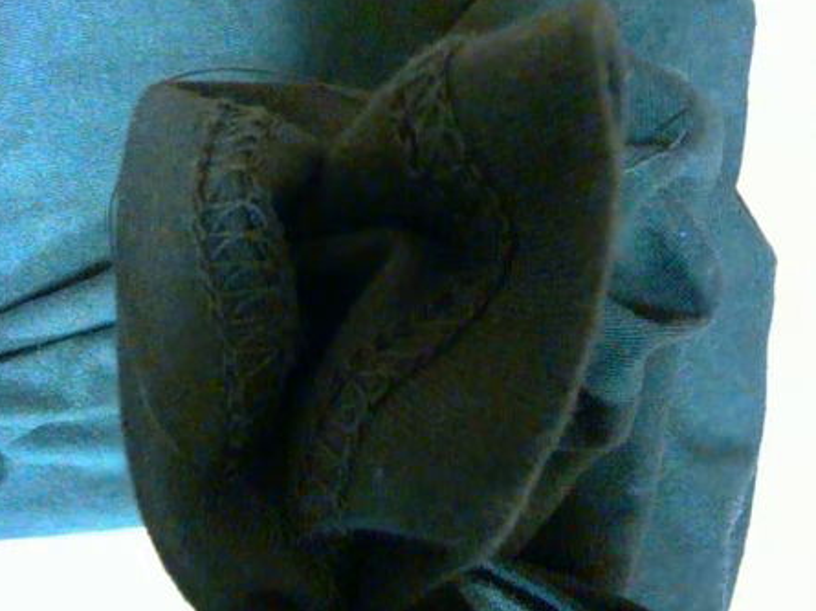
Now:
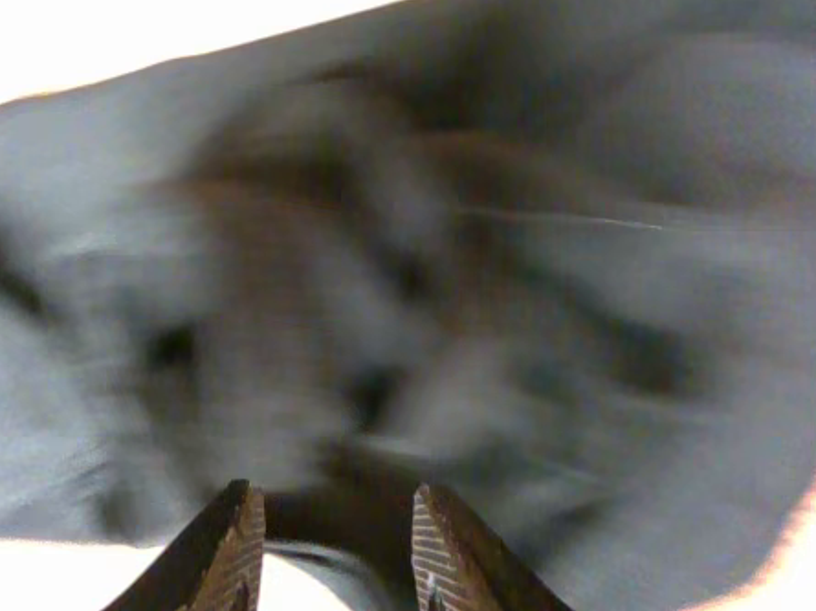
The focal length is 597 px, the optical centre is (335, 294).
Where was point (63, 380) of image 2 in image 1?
out of view
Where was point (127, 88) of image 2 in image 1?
out of view
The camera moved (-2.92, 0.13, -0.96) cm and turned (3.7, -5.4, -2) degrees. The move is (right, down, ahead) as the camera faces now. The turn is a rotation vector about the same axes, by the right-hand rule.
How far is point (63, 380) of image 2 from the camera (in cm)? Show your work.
In image 1: out of view, so can't triangulate
Depth ≈ 20.4 cm
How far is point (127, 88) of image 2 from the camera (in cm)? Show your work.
In image 1: out of view, so can't triangulate
Depth ≈ 15.9 cm
